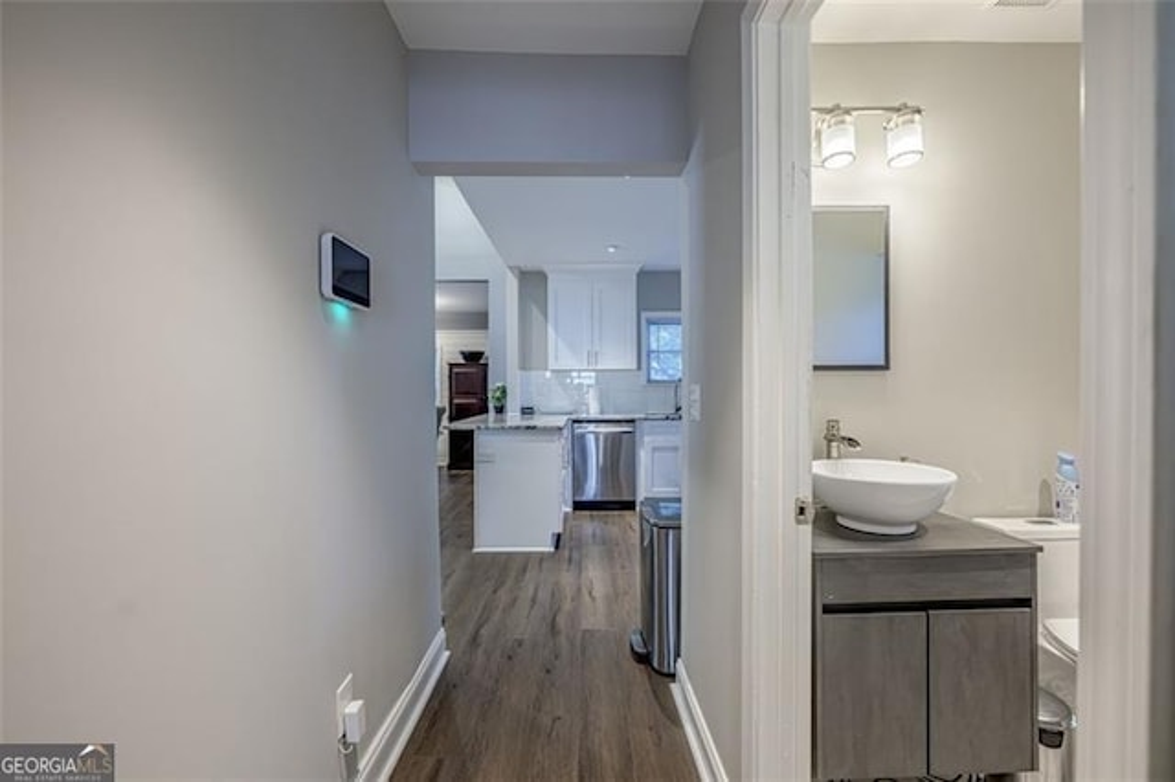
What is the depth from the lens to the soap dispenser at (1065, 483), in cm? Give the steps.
Edges: (1066, 452), (1066, 522)
True size parallel to the image plane ~ 23.6 cm
Size in the image = 522 - 452 = 70 px
Focal length ~ 530 px
Depth = focal length * true size / size in the image = 530 * 23.6 / 70 = 178.7 cm
